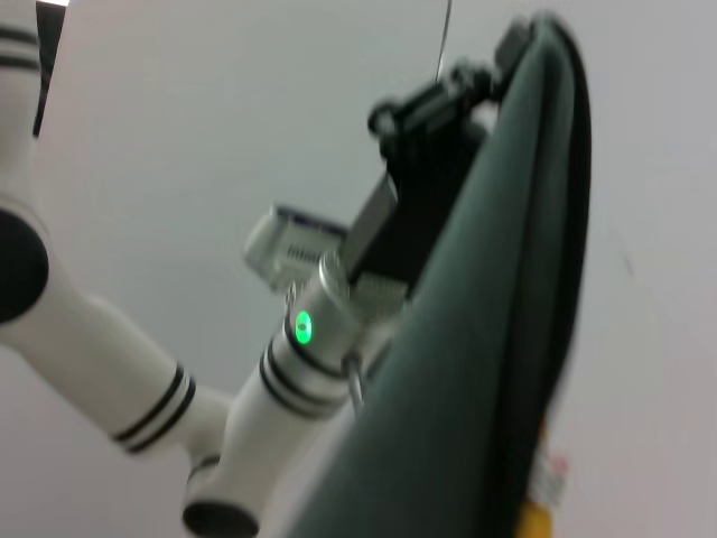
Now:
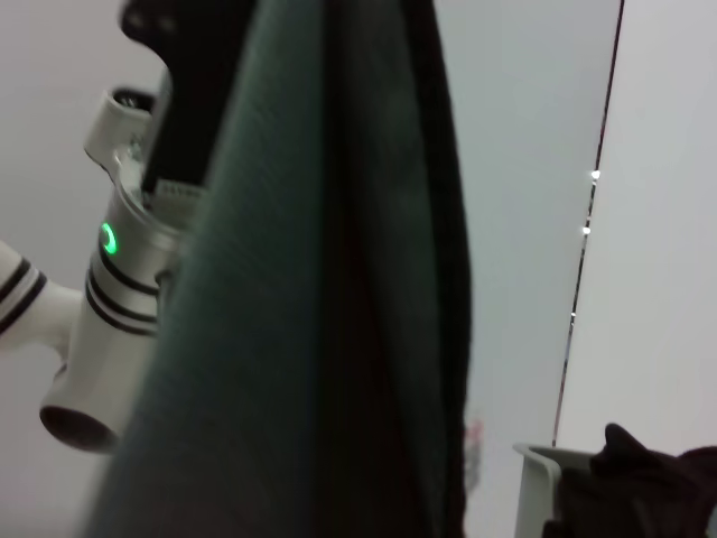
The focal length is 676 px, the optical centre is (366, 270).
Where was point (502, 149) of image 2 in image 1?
[679, 193]
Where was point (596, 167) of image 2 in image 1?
out of view
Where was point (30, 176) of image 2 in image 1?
[213, 251]
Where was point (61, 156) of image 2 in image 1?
[239, 230]
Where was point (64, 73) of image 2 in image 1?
[240, 154]
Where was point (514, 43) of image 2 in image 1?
[686, 80]
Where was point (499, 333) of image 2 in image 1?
[687, 393]
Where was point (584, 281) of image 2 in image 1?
out of view
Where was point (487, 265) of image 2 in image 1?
[669, 318]
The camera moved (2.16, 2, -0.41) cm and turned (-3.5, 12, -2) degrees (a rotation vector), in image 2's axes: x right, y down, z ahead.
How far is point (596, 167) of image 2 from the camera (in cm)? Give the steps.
Match in image 1: out of view, so can't triangulate
Depth ≈ 77.3 cm
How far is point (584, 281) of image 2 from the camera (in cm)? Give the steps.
Match in image 1: out of view, so can't triangulate
Depth ≈ 76.9 cm
